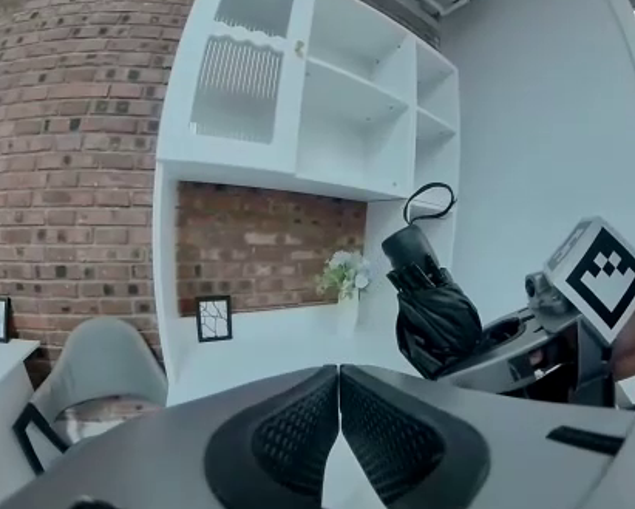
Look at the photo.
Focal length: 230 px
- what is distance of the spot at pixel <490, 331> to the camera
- 21.2cm
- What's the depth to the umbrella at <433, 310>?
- 17.7cm
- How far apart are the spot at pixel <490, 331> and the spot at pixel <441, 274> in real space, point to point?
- 11.2cm
